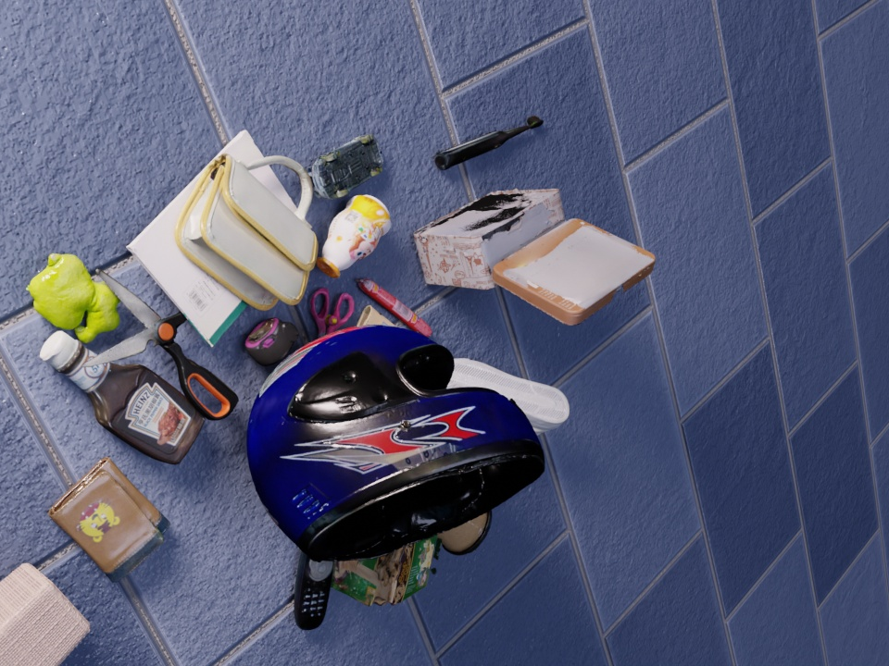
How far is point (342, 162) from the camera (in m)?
1.038
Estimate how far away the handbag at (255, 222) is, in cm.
96.0
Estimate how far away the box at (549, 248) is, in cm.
110.6
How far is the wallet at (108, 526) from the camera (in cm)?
93.5
